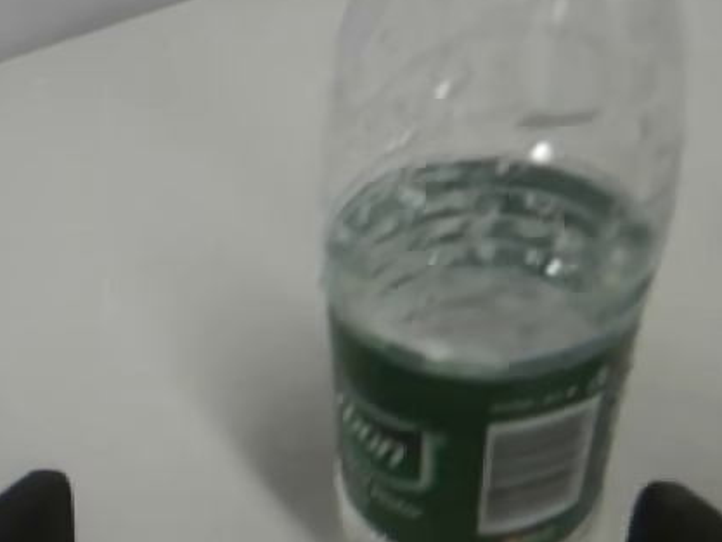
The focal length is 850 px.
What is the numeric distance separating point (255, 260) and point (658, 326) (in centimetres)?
12.9

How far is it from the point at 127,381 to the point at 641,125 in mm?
217

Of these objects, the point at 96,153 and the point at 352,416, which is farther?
the point at 96,153

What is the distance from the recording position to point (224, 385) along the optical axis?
242mm

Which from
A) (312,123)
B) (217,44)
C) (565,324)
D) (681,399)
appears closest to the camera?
(565,324)

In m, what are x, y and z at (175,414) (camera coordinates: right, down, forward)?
(-0.051, 0.040, 0.234)

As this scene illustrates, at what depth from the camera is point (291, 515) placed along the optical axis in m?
0.207

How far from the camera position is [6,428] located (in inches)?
9.21

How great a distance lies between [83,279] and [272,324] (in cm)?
7.1

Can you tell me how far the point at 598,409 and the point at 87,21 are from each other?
1.293ft

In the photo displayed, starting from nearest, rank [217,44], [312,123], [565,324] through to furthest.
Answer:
[565,324]
[312,123]
[217,44]

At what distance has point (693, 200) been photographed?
0.298m

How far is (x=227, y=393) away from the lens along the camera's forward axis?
0.784 ft

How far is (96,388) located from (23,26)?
0.267 metres

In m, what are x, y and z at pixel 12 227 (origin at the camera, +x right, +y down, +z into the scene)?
(-0.127, -0.016, 0.310)

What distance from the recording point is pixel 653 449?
0.216 m

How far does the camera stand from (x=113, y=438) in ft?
0.751

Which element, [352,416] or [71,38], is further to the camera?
[71,38]

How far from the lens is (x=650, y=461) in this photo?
0.699ft

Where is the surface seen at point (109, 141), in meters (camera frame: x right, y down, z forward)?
(-0.105, -0.054, 0.355)

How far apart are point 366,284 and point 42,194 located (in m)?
0.225

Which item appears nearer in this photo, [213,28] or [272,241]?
[272,241]

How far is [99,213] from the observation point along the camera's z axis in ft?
1.028
